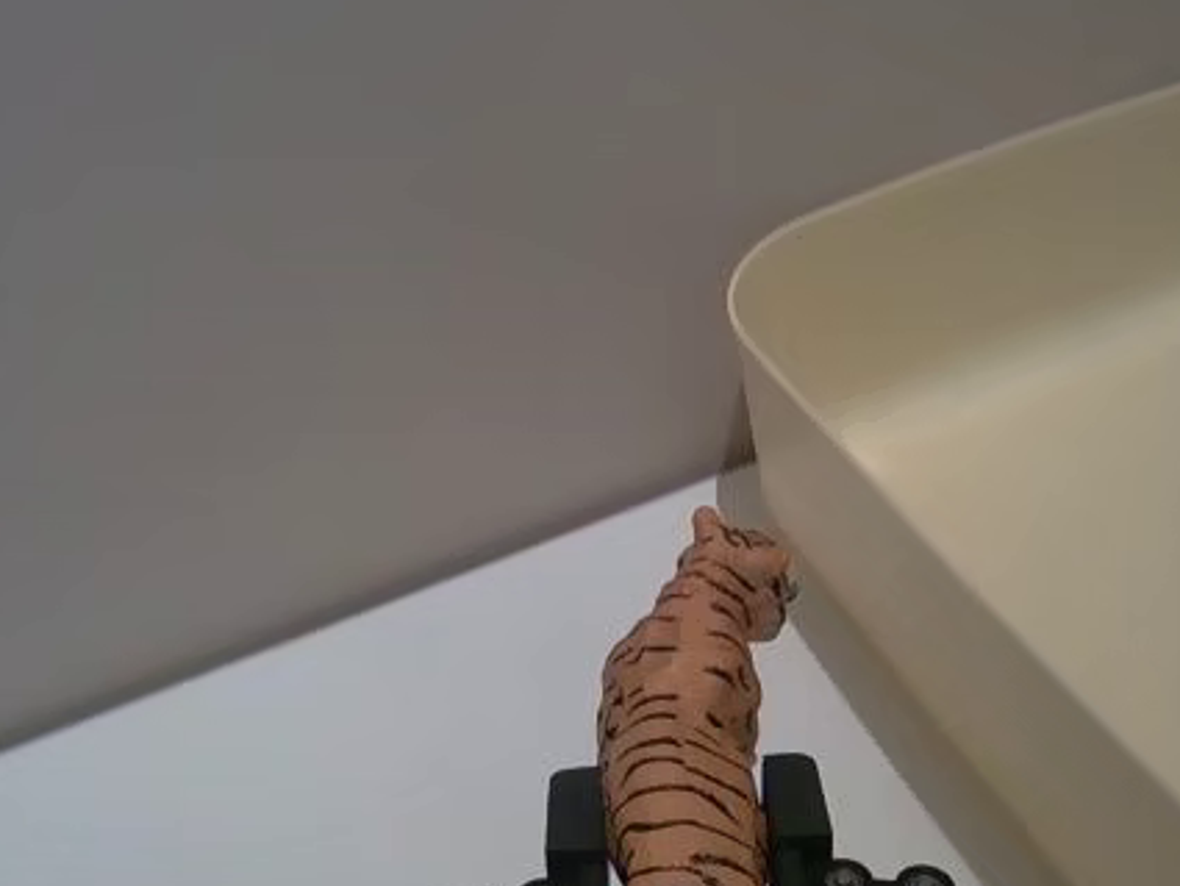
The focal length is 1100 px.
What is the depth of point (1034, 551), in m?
0.33
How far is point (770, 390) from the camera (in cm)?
28.5
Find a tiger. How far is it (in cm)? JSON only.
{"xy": [689, 776], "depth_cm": 16.2}
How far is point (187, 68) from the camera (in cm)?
24.2
